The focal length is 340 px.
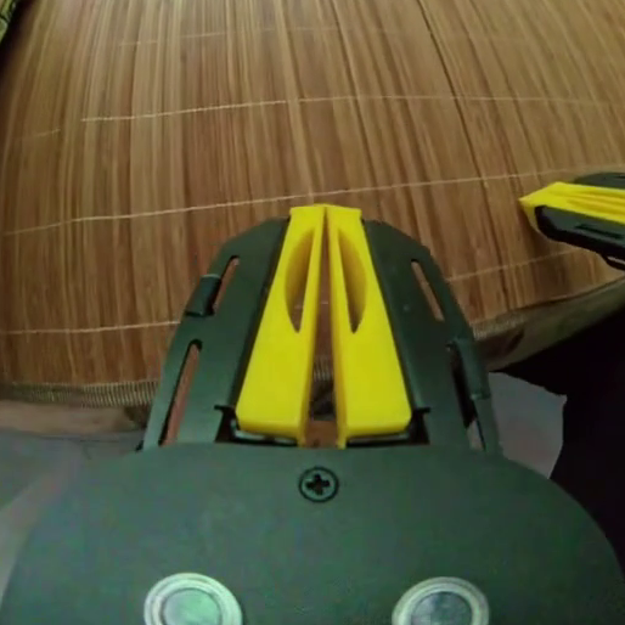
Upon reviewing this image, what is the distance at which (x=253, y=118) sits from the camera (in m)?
0.266

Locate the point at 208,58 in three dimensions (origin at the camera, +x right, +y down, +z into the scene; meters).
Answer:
(-0.104, -0.235, 0.257)

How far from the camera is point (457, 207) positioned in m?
0.293

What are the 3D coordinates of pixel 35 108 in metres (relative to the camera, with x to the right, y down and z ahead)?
(-0.286, -0.181, 0.235)

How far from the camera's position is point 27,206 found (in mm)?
246

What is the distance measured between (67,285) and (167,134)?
0.160 meters

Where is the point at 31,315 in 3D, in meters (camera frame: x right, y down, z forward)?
(-0.254, 0.020, 0.255)

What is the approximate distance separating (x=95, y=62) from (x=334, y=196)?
0.924 feet

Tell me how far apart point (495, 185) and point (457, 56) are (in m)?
0.158

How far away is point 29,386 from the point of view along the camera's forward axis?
10.27 inches

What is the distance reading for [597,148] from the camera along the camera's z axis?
31.7 centimetres

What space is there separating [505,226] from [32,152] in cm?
47.4

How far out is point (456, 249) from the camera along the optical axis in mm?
294

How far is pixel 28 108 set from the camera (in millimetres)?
234

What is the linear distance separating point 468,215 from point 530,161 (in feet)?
0.373

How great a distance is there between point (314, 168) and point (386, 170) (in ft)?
0.216

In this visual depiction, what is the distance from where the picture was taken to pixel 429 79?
0.285 meters

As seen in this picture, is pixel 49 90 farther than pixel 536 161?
No

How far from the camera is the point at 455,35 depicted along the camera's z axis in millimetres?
285
